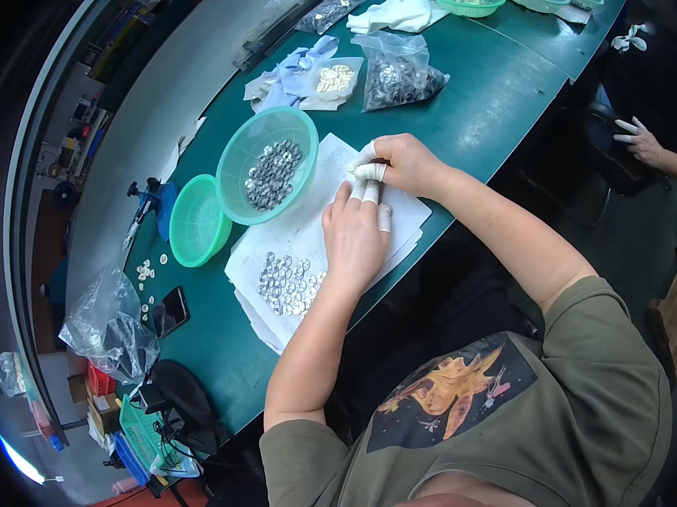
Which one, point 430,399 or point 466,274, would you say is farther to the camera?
point 466,274

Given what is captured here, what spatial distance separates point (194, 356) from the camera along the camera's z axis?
47.2cm

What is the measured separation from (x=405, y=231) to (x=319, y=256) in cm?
12.6

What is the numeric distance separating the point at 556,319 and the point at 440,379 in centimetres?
16.3

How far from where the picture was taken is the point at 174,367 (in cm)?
48.6

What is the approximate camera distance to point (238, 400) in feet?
1.378

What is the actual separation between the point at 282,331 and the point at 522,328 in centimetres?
47.8

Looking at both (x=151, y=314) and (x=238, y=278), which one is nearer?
(x=238, y=278)

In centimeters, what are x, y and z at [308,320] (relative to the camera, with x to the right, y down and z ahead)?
(-3.7, 8.1, 30.9)

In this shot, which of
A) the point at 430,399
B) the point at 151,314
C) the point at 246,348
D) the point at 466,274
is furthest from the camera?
the point at 151,314

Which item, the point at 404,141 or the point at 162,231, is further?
the point at 162,231

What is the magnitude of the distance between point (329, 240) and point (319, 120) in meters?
0.222

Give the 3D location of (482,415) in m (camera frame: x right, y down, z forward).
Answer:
(0.139, 0.160, 0.192)

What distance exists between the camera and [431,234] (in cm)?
32.0

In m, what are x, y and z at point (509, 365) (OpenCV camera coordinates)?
(0.176, 0.117, 0.210)

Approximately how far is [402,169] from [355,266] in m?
0.121

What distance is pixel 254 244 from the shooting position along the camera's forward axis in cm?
41.7

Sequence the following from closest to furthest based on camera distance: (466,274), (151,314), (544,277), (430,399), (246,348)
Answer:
(544,277), (430,399), (246,348), (466,274), (151,314)

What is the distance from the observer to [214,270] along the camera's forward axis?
1.488 ft

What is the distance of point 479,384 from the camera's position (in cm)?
22.6

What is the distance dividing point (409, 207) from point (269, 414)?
1.111 ft

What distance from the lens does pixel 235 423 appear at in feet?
1.390

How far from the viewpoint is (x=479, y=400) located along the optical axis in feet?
0.688
